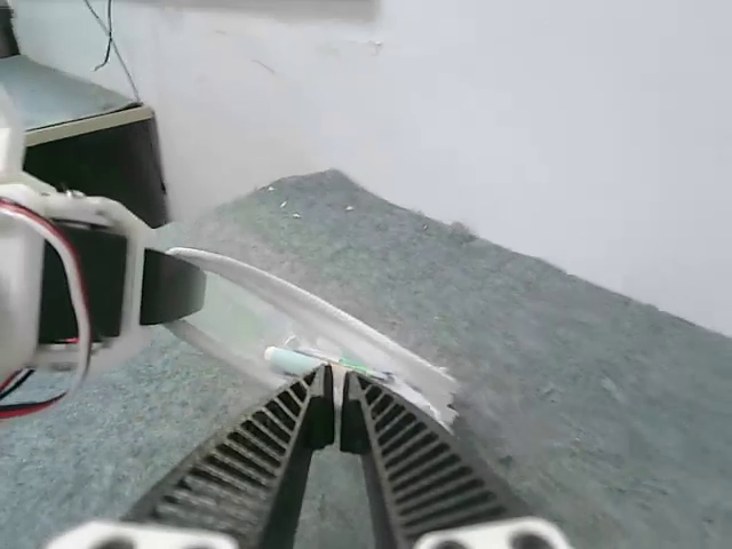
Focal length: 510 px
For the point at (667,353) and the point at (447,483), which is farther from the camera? the point at (667,353)
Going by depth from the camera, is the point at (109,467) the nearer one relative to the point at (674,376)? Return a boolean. true
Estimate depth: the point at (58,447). 37.3 cm
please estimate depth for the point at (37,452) 37.0 cm
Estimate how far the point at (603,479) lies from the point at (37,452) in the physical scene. 41.5 cm
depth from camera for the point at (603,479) 38.9 cm
